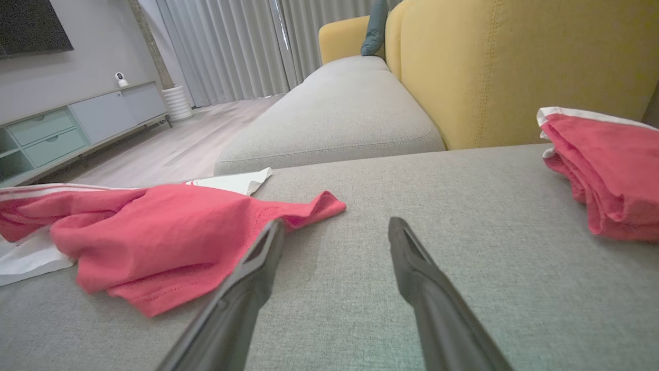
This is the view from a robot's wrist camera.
Judging by depth only, is the yellow backrest at 522,64 nearer to the viewer than pixel 426,92? Write 1 for yes and 0 for no.
1

distance camera the garment at 168,233
I need it in centimetres. Number only.
19.3

Do you think pixel 102,352 or pixel 491,18 is closer to the camera?
pixel 102,352

How far off is pixel 360,209 from whoever took this picture in centimetres? Number only.
25.7

Order pixel 257,34 and pixel 521,314 by distance to the camera: which is closest?
pixel 521,314

Along the viewing direction, how far away is pixel 200,220 in centimetres? Number only.
19.9

Find the distance between pixel 200,220 and the yellow backrest at 522,64. I need it in centimetres. Number only.
50.4

